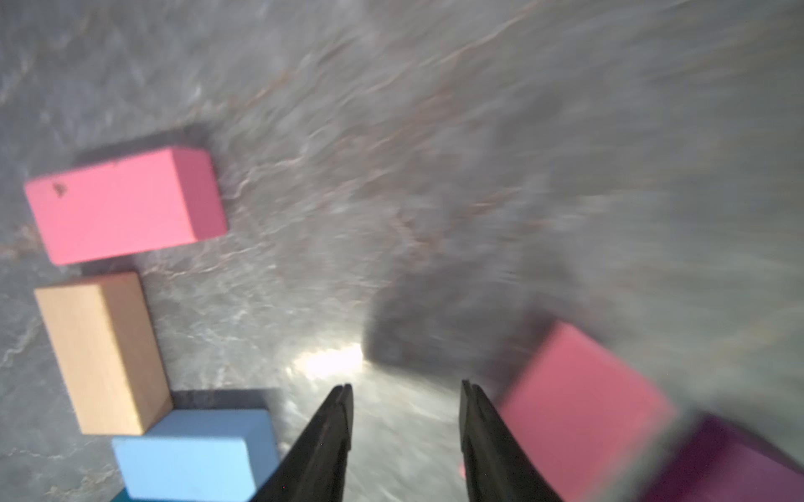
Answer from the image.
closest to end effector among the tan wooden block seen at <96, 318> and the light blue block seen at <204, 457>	light blue block
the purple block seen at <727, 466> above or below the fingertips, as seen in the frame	below
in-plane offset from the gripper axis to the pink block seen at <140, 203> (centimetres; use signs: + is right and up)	-8, +6
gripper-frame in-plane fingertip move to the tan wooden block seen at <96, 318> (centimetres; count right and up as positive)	-11, +2
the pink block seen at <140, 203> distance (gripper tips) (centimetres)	11
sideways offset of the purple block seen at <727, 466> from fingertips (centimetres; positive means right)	+10
